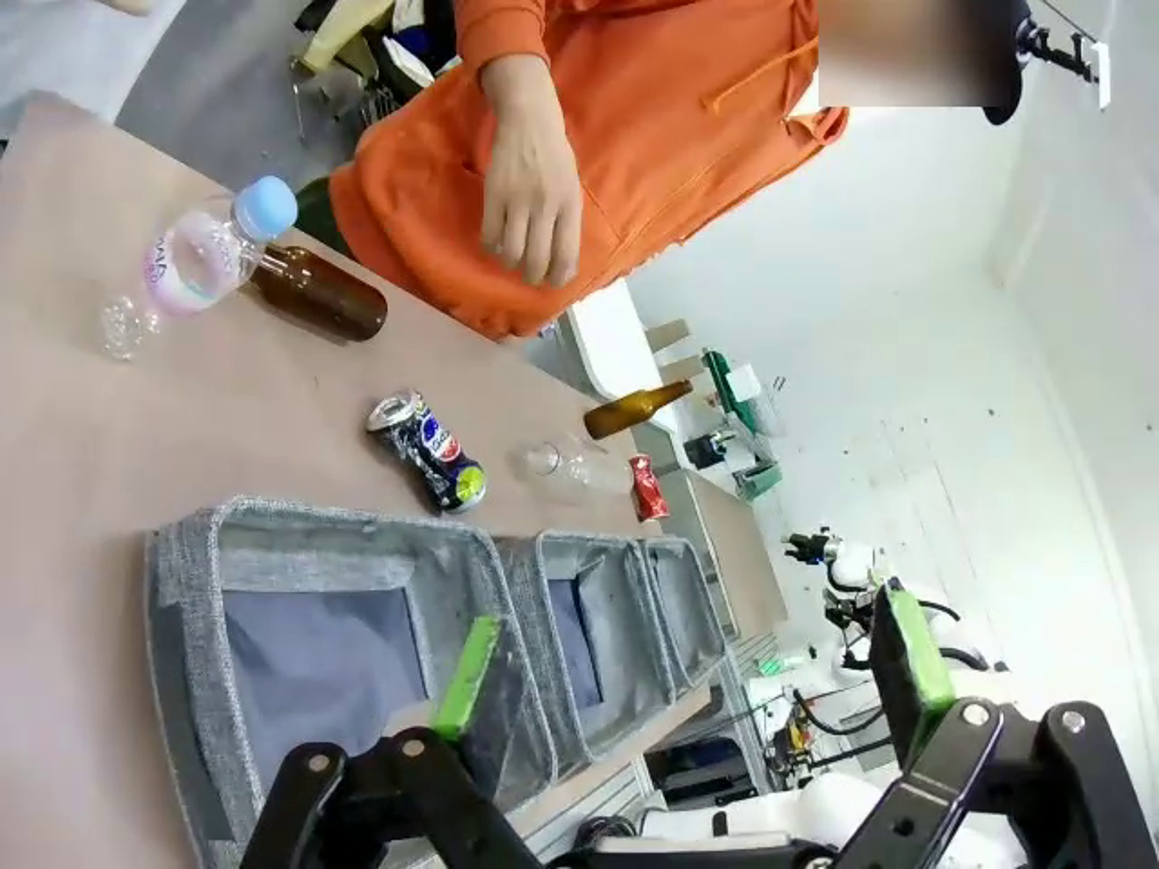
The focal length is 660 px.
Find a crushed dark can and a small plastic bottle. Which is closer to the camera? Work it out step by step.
Crushed dark can: at (404, 424), depth ≈ 57.4 cm
Small plastic bottle: at (210, 236), depth ≈ 32.2 cm
Depths: 32.2 < 57.4
Answer: small plastic bottle
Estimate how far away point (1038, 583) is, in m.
3.109
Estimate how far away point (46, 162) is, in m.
0.318
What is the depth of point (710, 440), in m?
2.262
